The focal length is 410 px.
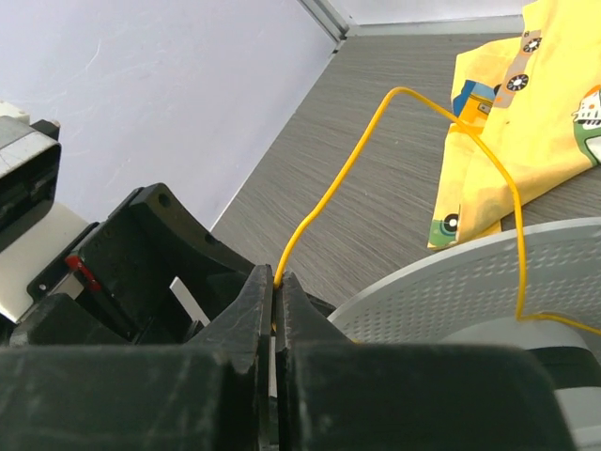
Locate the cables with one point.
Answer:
[520, 255]

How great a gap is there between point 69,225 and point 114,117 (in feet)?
1.82

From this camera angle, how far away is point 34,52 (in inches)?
22.91

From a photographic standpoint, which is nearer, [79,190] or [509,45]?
[509,45]

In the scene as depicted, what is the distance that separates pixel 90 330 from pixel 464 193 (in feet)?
0.96

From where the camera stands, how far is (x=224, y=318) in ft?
0.32

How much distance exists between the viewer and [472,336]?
0.17 m

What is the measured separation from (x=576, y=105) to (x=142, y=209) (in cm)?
33.2

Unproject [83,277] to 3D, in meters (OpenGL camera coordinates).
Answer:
(-0.094, -0.023, -0.170)

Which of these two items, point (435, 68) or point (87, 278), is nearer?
point (87, 278)

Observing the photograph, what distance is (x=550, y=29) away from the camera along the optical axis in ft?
1.26

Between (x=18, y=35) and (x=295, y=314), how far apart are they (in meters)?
0.69

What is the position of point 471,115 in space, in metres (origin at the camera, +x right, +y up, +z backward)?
(0.168, 0.108, -0.406)

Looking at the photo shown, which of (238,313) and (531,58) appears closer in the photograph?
(238,313)

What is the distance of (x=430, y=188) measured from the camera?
424 millimetres

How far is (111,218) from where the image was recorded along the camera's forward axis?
187mm

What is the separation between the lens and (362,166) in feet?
1.70

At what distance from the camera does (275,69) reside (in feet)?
2.48
